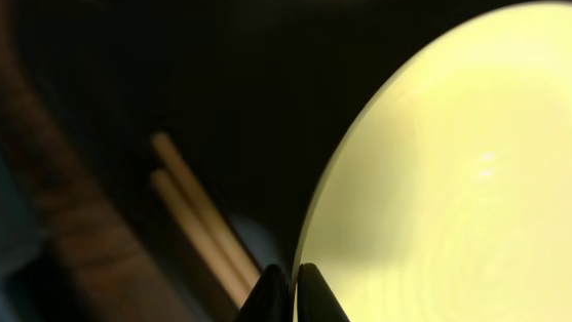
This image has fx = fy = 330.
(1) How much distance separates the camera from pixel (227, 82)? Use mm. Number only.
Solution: 134
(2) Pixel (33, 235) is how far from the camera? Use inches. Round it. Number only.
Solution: 5
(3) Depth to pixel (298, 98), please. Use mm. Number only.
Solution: 137
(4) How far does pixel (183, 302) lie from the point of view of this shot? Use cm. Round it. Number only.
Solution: 14
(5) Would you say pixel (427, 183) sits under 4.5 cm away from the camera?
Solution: Nope.
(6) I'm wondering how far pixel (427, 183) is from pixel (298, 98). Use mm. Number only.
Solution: 60
